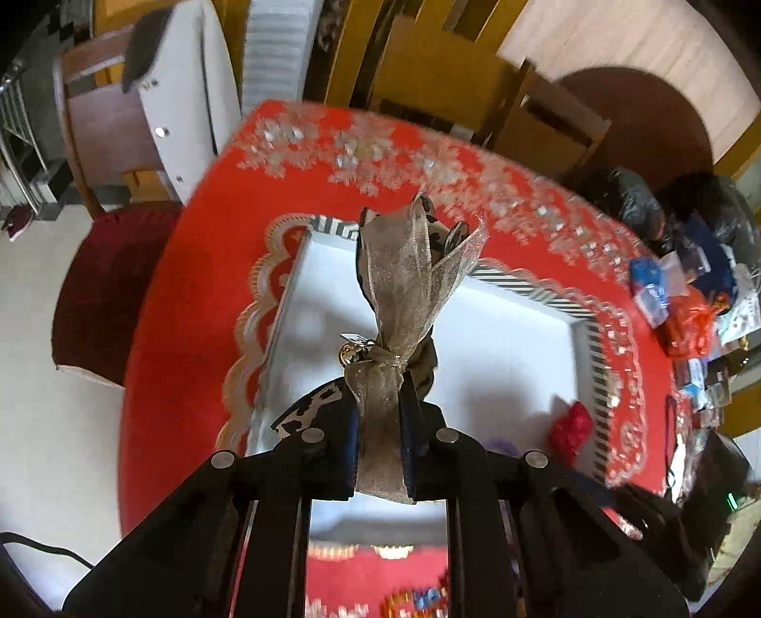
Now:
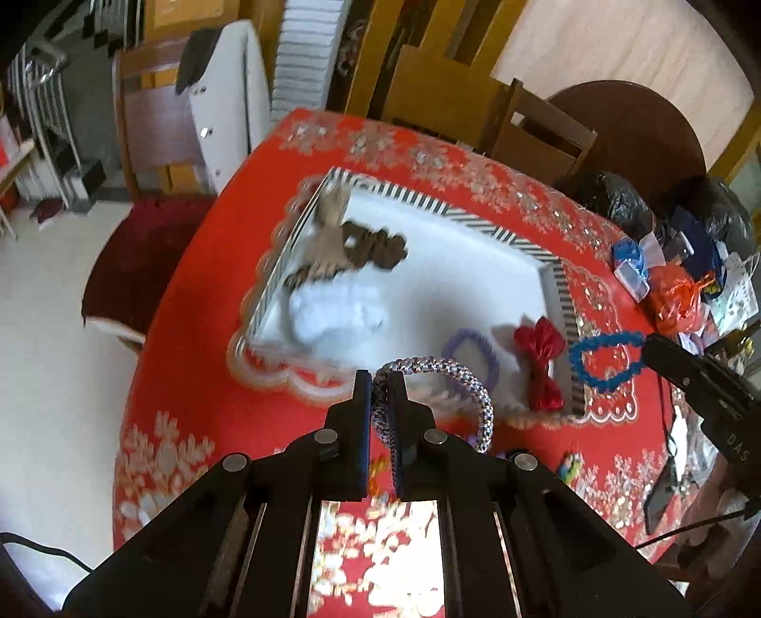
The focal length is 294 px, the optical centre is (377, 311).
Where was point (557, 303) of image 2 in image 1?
[588, 370]
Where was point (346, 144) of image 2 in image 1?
[330, 153]
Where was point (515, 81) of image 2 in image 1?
[526, 63]
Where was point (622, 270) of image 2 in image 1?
[642, 296]
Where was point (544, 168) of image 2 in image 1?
[552, 158]
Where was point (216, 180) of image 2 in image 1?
[178, 188]
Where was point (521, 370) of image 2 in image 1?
hidden
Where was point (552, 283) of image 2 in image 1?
[585, 344]
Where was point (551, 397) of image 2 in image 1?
hidden
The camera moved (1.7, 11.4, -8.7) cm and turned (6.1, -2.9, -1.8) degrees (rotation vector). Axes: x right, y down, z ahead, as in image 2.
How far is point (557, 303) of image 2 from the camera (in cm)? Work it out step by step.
Same point in image 1: (588, 370)
Lens distortion: too large to triangulate
Estimated depth ≈ 33.2 cm
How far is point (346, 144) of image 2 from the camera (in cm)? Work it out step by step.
Same point in image 1: (330, 153)
Lens distortion: too large to triangulate
Estimated depth ≈ 41.3 cm
